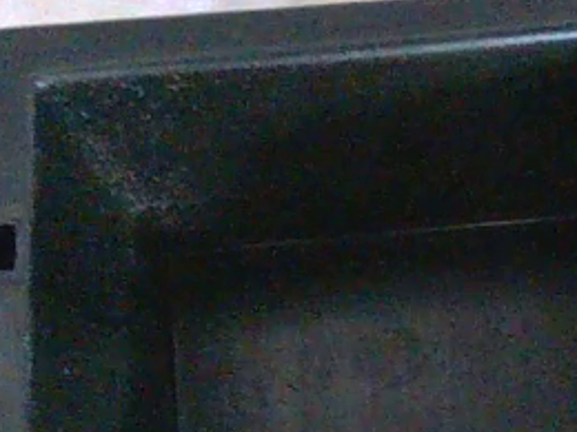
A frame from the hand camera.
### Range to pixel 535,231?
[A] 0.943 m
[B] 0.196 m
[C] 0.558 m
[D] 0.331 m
B

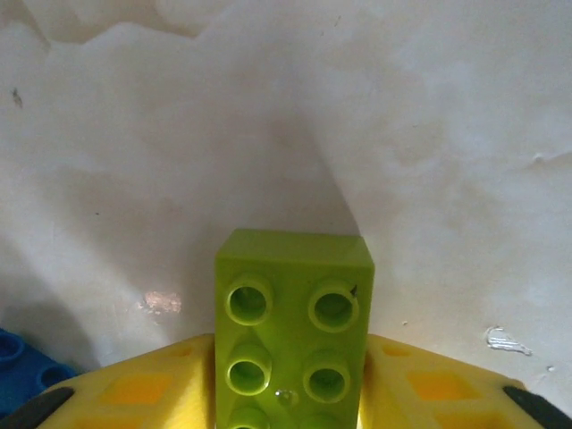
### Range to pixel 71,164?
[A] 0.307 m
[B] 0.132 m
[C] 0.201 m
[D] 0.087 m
D

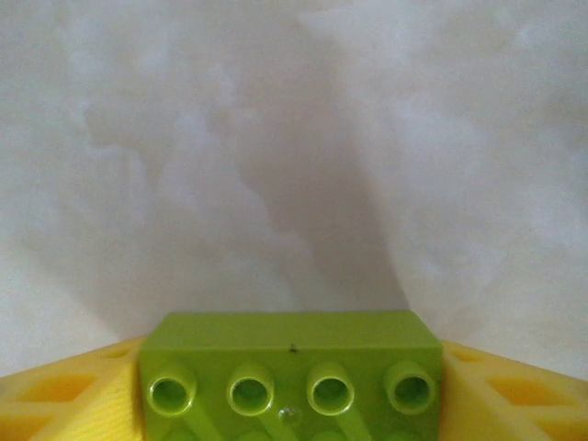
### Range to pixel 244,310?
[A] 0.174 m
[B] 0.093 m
B

